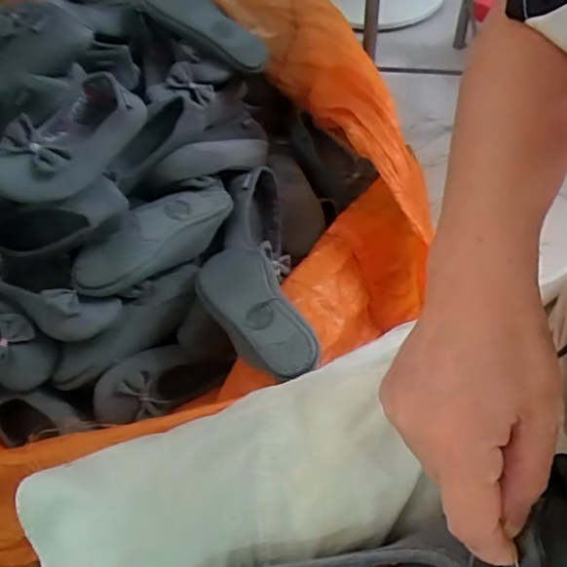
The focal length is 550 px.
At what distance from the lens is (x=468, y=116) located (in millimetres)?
322

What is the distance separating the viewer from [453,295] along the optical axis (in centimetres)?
25.6

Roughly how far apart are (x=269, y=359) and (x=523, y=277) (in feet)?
1.306

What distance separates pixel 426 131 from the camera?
118.6 centimetres

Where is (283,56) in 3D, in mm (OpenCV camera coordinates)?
(1, -453, 1091)

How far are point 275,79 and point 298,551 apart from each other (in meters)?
0.982

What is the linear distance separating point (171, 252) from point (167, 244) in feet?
0.055

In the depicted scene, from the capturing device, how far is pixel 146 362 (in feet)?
2.338

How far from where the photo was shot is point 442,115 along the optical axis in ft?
3.991

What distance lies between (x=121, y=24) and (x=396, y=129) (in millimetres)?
622

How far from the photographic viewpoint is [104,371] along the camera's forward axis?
0.725m

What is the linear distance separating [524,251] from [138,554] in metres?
0.254

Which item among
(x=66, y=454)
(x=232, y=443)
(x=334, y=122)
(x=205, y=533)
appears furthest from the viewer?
(x=334, y=122)

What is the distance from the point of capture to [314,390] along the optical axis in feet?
1.140

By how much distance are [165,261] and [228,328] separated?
0.152 meters

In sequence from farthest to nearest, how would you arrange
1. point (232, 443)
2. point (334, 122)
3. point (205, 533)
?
point (334, 122) > point (232, 443) > point (205, 533)

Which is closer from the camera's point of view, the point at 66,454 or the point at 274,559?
the point at 274,559

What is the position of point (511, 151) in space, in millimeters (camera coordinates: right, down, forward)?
(122, -71, 292)

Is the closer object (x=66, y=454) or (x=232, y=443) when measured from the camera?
(x=232, y=443)

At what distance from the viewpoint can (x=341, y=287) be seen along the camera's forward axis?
29.62 inches

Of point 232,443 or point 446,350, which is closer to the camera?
point 446,350

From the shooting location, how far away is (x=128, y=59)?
0.869 metres

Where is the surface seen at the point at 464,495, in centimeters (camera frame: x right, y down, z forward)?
(7.6, 8.9, 22.9)
